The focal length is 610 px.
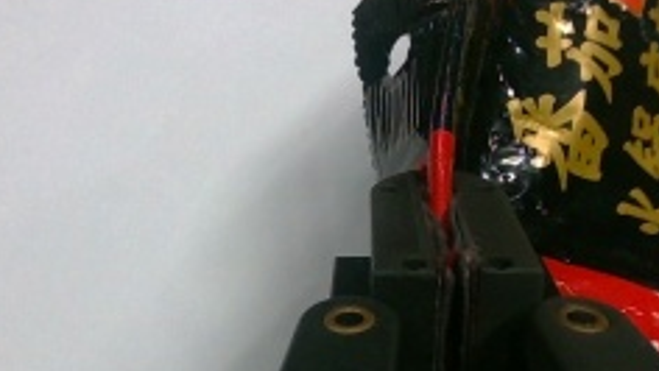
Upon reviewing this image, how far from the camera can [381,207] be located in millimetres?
96

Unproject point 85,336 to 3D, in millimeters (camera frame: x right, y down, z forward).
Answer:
(-80, 50, 204)

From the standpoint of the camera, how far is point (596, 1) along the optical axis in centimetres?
13.3

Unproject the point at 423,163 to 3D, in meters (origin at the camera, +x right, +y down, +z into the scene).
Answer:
(0.017, -0.004, 0.111)

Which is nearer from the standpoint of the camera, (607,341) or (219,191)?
(607,341)

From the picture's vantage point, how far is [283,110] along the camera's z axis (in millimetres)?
250

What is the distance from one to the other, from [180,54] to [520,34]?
0.186 meters

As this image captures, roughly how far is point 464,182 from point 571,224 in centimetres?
2.1

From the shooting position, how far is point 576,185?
10.8 cm

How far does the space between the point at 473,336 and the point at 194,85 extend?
21.0 centimetres

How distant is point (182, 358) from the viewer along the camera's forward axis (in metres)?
0.196

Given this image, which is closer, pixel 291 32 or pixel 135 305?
pixel 135 305

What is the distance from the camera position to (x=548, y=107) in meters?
0.115

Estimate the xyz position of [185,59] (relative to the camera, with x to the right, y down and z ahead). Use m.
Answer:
(-0.062, -0.055, 0.273)

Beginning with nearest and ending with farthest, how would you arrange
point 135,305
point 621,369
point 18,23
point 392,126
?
point 621,369
point 392,126
point 135,305
point 18,23

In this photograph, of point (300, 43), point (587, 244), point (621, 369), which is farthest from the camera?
point (300, 43)

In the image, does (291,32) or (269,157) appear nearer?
(269,157)

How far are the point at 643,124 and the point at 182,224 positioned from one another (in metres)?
0.159

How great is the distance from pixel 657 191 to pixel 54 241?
0.656ft

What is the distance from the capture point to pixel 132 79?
0.270 metres

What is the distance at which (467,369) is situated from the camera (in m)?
0.079

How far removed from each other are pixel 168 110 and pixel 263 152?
4.8 centimetres

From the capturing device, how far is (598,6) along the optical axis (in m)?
0.132
